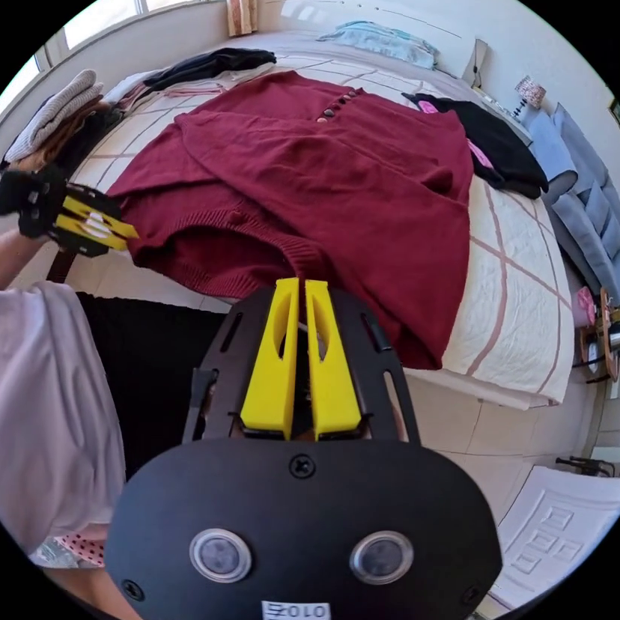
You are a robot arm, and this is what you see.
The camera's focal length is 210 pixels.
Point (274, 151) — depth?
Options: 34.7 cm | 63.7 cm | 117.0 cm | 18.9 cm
18.9 cm

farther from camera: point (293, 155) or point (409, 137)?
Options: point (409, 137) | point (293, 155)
point (409, 137)

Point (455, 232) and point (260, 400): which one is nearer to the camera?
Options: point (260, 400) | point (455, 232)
point (260, 400)

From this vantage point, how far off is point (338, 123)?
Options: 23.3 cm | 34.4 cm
23.3 cm

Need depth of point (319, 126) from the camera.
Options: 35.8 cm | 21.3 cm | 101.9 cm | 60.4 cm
21.3 cm

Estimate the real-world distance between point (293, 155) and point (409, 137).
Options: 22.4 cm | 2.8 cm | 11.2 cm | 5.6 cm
22.4 cm

